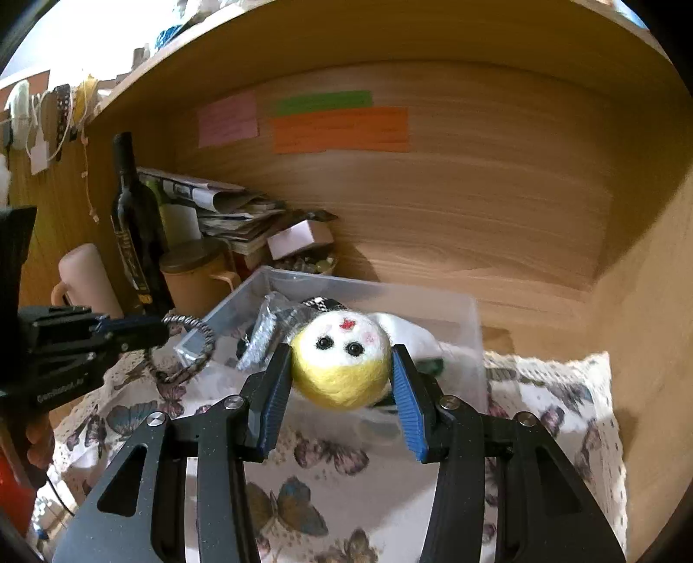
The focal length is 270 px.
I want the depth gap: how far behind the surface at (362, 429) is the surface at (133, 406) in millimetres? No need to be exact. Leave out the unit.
44
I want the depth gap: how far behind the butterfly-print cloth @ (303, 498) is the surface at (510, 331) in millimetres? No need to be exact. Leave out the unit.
147
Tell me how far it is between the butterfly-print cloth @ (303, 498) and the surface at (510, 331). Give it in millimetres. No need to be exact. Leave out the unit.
315
